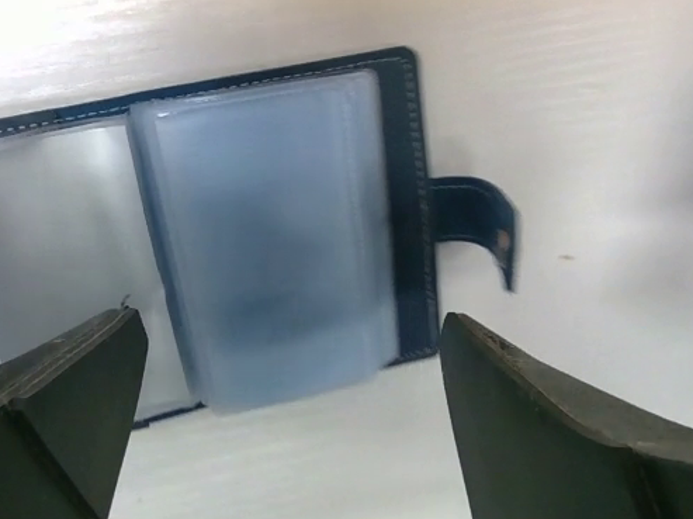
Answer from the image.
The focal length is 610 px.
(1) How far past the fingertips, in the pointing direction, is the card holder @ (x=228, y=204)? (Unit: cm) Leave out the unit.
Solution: 3.7
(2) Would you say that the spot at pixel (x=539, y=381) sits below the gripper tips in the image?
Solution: yes
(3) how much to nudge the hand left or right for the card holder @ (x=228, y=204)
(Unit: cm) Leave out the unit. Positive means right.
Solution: -1.8
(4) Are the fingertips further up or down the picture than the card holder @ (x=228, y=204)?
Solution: down
